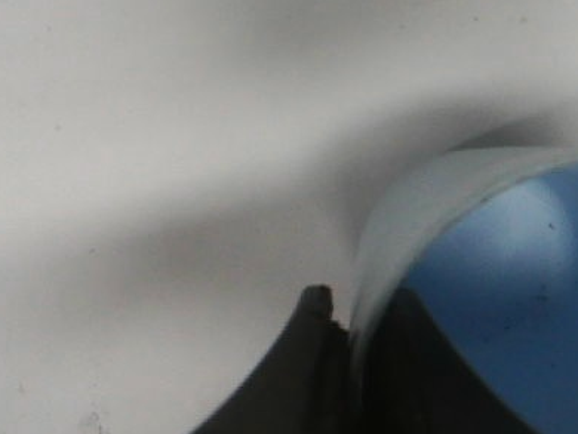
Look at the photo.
- camera-to-point at (55, 58) distance: 17.8 cm
- the point at (325, 34) camera range: 17.5 cm
- camera depth of the point at (412, 339): 10.2 cm
- camera depth of the point at (36, 39): 17.7 cm
- dist the point at (412, 339) to the point at (36, 39): 12.3 cm
- the point at (62, 61) camera depth: 17.8 cm
- depth of the point at (566, 117): 17.7 cm
